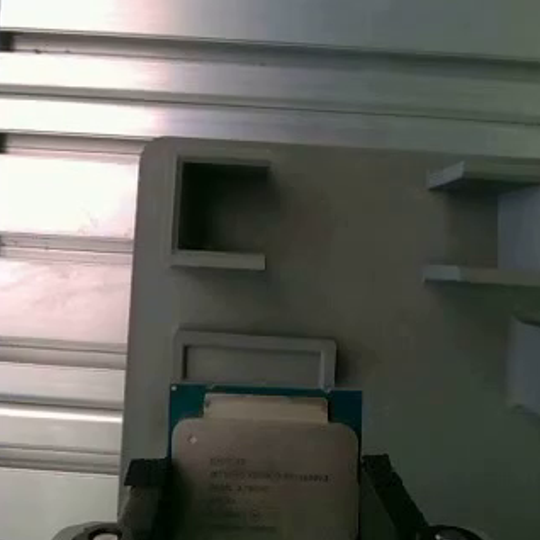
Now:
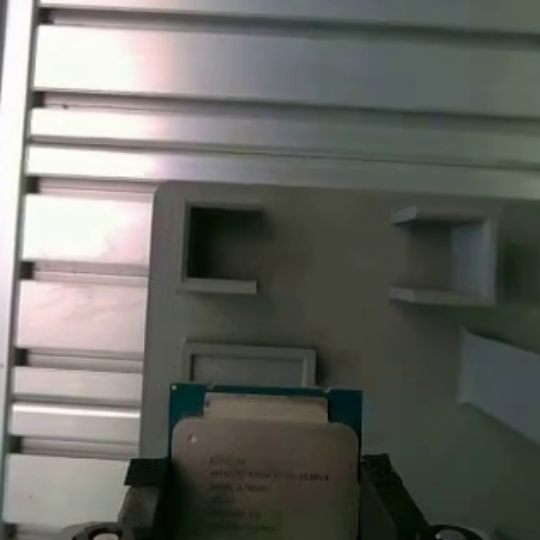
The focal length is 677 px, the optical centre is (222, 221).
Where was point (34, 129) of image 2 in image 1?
out of view
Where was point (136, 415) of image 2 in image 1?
[117, 418]
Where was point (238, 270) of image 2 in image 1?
[242, 243]
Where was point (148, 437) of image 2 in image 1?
[136, 440]
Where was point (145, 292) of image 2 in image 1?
[129, 271]
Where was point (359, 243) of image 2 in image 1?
[387, 213]
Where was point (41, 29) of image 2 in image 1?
out of view
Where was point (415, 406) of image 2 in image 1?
[454, 410]
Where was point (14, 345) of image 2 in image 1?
out of view
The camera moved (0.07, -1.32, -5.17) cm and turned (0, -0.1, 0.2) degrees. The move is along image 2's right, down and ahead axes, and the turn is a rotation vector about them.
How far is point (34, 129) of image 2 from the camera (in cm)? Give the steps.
In image 1: out of view, so can't triangulate
Depth ≈ 31.5 cm
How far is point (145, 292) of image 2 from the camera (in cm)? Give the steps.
In image 1: (129, 271)
Lens distortion: small
With the camera's turn undone = (129, 271) rotated by (0, 0.1, -0.2) degrees = (130, 271)
Parallax in y = 271 − 292 = -21 px
Pixels from centre = 271 − 221 = 50 px
Depth = (focal length × move down − pixels from centre × move ahead) ÷ parallax = (677 × (-1.32) − 50 × (-5.17)) ÷ (-21) = (-893.64 − (-258.5)) ÷ (-21) = -635.14 ÷ (-21) = 30.2 cm
